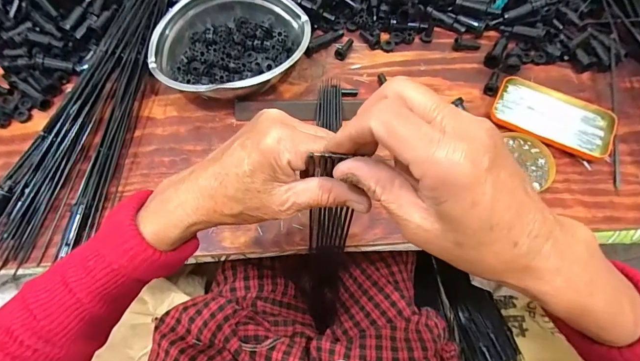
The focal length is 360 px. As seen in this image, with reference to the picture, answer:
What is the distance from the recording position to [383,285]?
59.9 centimetres

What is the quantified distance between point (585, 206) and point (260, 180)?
1.386 feet

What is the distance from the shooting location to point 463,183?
0.563ft

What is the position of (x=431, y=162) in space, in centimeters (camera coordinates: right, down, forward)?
(5.3, -0.9, 17.3)

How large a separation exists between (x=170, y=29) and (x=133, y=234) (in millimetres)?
355

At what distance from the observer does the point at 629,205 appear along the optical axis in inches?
17.61

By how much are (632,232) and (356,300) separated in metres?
0.38

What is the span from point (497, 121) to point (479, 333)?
2.584 feet

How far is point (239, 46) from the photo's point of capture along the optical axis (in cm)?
51.6

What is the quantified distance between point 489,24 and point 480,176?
48.1cm

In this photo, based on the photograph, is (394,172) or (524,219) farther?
(394,172)

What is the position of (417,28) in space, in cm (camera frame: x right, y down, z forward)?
(14.8, -23.2, 54.3)

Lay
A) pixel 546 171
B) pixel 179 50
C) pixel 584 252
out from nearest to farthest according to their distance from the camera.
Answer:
pixel 584 252 < pixel 546 171 < pixel 179 50

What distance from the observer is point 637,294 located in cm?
20.1

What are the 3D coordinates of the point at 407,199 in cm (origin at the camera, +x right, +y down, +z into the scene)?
(4.8, 1.0, 20.1)

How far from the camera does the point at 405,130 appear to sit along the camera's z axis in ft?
0.59

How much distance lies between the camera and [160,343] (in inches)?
21.47

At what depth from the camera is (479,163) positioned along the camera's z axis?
0.565 feet

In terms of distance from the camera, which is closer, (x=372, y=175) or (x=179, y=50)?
(x=372, y=175)

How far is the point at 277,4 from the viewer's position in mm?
512

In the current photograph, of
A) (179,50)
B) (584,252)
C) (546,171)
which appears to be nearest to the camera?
(584,252)

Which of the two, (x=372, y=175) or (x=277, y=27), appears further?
(x=277, y=27)

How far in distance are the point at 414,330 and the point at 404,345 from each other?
1.38 inches
